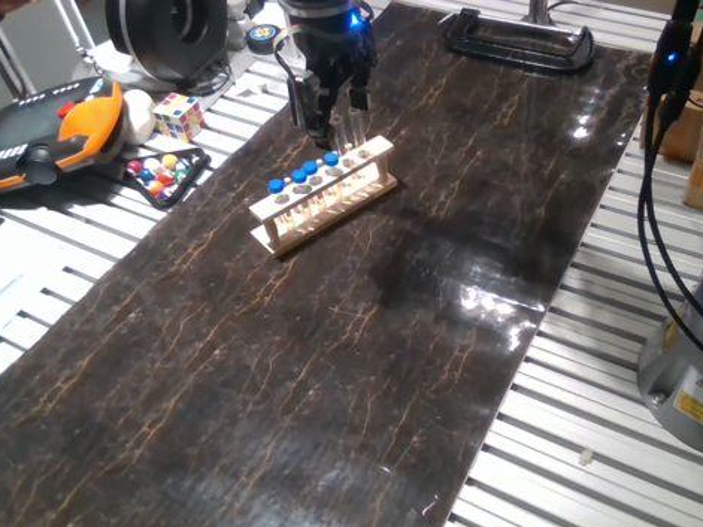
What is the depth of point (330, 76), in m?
0.757
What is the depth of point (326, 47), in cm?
71.8
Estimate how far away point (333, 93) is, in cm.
76.4
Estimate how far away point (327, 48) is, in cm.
71.9
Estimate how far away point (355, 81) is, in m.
0.836
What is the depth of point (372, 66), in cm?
83.2
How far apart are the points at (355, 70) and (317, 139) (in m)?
0.092
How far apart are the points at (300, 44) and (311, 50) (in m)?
0.014
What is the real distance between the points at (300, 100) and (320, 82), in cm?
3.2
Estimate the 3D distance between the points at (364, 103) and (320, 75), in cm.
12.0
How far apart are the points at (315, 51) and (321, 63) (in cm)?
1.6
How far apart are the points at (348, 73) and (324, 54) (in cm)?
6.8
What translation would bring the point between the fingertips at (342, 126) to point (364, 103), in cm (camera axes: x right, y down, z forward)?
2.6, -3.1, 1.7
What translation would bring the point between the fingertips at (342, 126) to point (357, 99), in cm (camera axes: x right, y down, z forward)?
1.6, -3.7, 1.8
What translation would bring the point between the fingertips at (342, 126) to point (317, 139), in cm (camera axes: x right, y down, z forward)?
-2.3, 2.5, -4.6
